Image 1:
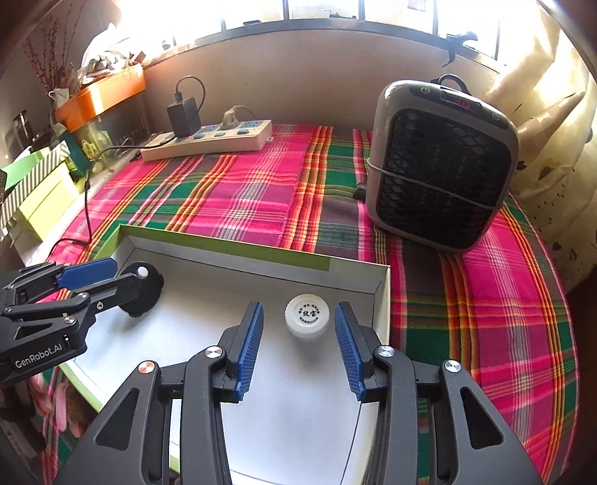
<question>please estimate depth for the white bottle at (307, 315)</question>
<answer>Approximately 5.2 inches.</answer>
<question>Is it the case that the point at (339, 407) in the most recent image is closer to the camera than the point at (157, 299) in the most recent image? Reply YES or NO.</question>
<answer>YES.</answer>
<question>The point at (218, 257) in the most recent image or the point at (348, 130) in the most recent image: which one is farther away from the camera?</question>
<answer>The point at (348, 130) in the most recent image.</answer>
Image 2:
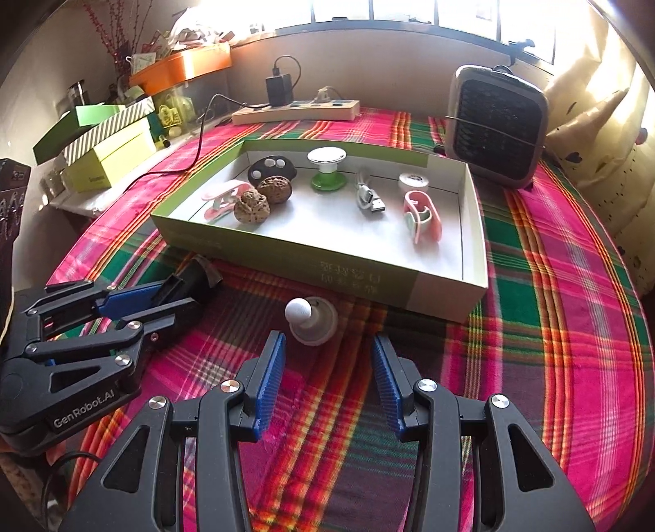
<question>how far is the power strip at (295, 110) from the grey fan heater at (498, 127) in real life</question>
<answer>Approximately 13.6 inches.</answer>
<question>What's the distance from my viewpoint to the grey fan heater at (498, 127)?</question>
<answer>Approximately 7.2 inches.</answer>
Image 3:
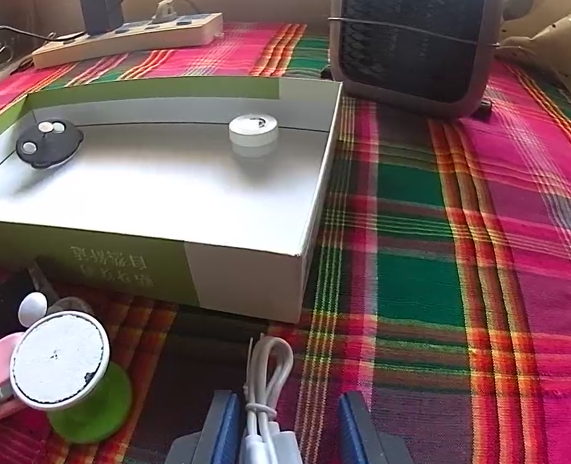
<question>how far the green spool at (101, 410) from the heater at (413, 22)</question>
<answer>Approximately 10.9 inches.</answer>
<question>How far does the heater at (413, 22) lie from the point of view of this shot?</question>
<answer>Approximately 9.4 inches.</answer>
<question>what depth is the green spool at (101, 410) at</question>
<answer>Approximately 4.4 inches.</answer>
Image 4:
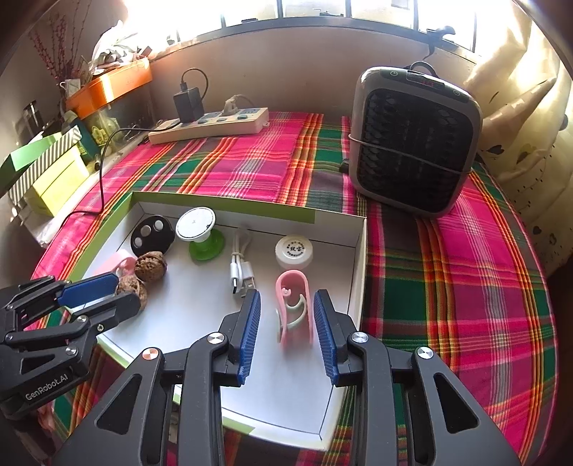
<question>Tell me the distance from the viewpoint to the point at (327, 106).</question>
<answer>Approximately 15.9 inches.</answer>
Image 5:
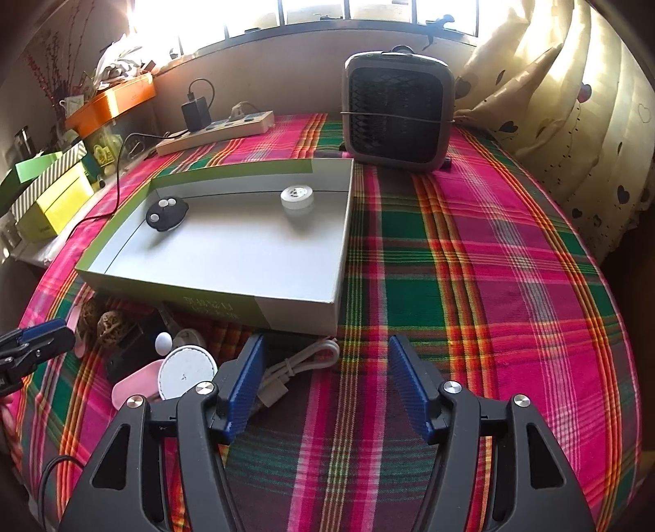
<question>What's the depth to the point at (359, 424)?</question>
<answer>Approximately 4.2 inches.</answer>
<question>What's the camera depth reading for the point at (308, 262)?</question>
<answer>Approximately 6.9 inches.</answer>
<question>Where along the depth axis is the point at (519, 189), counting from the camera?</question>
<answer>Approximately 9.4 inches.</answer>
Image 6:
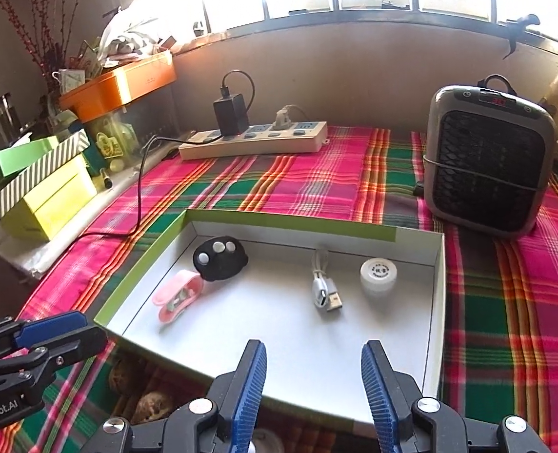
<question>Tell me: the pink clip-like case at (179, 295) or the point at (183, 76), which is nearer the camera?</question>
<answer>The pink clip-like case at (179, 295).</answer>
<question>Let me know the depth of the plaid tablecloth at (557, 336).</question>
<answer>Approximately 5.6 inches.</answer>
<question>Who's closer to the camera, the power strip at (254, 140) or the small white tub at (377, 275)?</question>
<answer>The small white tub.</answer>
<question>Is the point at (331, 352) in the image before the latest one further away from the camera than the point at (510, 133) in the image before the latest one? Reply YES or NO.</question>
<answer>NO.</answer>
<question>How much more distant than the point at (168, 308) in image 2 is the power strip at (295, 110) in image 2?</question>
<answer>Approximately 10.6 inches.</answer>
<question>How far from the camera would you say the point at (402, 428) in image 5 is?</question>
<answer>Approximately 4.1 inches.</answer>
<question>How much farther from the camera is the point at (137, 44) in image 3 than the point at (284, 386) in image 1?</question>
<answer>12.1 inches.</answer>
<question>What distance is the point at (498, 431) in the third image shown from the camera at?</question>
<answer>Approximately 4.4 inches.</answer>
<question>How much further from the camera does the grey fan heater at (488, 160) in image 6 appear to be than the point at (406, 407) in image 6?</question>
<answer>Approximately 5.3 inches.</answer>
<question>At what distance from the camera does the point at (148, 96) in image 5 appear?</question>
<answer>Approximately 15.4 inches.</answer>
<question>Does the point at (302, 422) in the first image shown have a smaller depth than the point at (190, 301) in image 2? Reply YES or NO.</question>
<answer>YES.</answer>
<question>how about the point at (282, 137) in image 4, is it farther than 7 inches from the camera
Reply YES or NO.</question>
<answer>YES.</answer>
